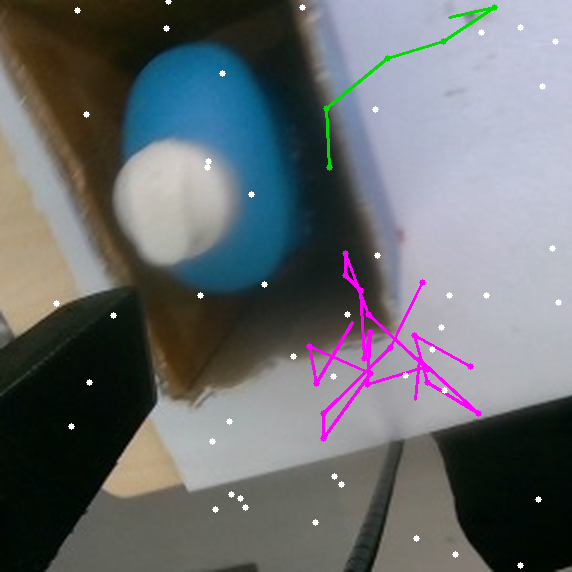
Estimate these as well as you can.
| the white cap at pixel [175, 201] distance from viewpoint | 5 inches |
